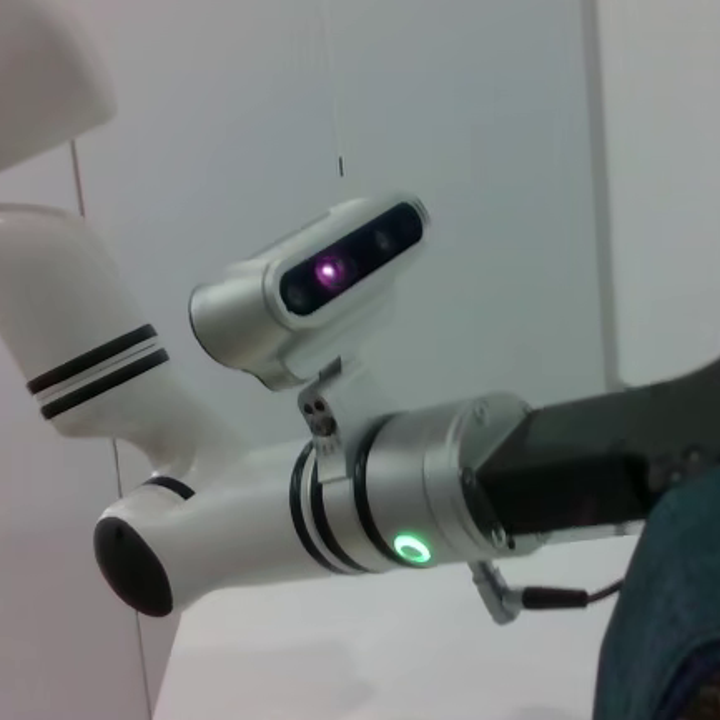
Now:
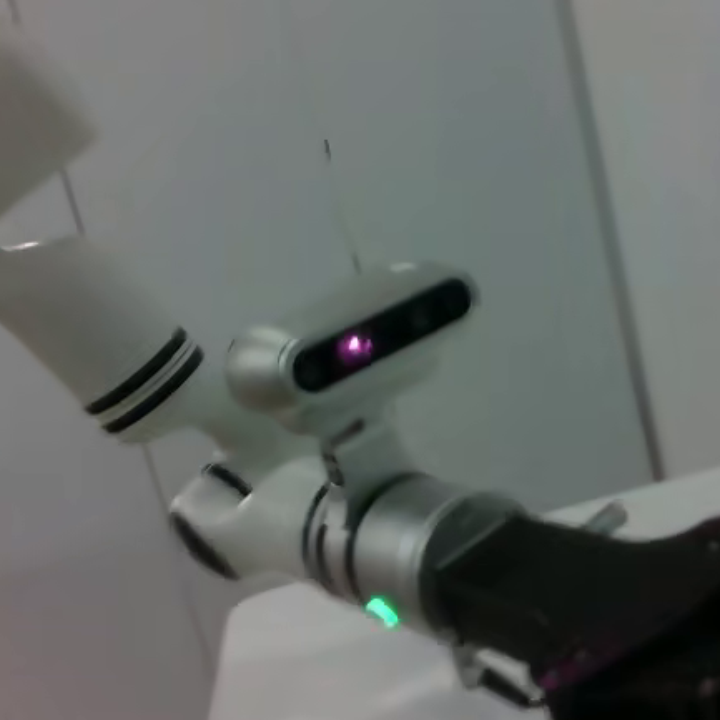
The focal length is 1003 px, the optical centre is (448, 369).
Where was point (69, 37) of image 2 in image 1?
[92, 17]
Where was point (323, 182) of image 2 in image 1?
[323, 200]
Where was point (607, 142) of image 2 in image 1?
[608, 206]
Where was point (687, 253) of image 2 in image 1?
[672, 325]
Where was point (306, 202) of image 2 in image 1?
[303, 217]
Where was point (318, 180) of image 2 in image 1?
[318, 197]
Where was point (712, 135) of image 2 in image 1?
[715, 213]
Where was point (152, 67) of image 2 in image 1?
[170, 60]
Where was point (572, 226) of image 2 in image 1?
[562, 283]
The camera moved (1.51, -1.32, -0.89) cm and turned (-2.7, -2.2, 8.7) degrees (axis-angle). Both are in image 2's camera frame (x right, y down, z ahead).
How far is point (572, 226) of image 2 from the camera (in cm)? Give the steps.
Same point in image 1: (562, 283)
Lens distortion: small
Corrected for the turn = (562, 283) rotated by (2.7, 2.2, -8.7) degrees = (584, 215)
Disparity in x = 584 − 572 = 12 px
Pixels from centre = 584 − 448 = 136 px
Depth = (focal length × move right − pixels from centre × move ahead) ÷ disparity = (1003 × 1.51 − 136 × (-0.89)) ÷ 12 = (1514.53 − (-121.04)) ÷ 12 = 1635.57 ÷ 12 = 136.3 cm
